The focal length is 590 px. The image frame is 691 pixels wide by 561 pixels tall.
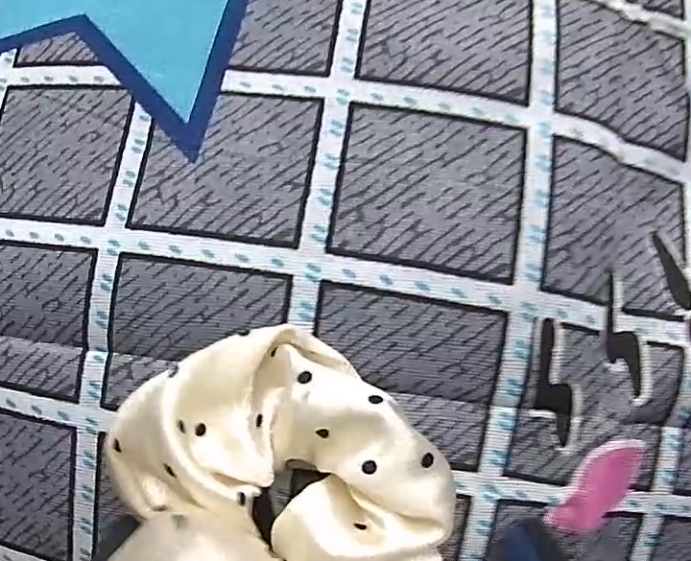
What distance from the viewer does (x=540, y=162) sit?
16.3cm

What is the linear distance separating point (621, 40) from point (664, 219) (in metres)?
0.059

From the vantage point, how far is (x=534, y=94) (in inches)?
6.44

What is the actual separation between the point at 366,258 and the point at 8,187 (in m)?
0.113

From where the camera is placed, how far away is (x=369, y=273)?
0.528 ft

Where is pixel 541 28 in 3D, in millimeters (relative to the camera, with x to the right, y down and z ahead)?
(60, -80, 165)

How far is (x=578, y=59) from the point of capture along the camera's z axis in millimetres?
164

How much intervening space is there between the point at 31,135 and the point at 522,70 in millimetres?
150

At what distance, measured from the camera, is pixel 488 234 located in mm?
162

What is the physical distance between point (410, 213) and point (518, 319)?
4.2cm

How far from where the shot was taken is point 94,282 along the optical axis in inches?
6.33

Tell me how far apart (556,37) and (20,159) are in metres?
0.169

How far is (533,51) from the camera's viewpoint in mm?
164

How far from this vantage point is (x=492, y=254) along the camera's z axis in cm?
16.2

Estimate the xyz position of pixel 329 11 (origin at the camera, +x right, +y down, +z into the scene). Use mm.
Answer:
(-4, -82, 165)

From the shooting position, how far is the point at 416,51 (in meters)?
0.164

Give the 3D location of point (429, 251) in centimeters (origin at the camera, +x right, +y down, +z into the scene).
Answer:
(2.3, -0.8, 16.1)

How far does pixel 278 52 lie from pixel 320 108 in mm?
22
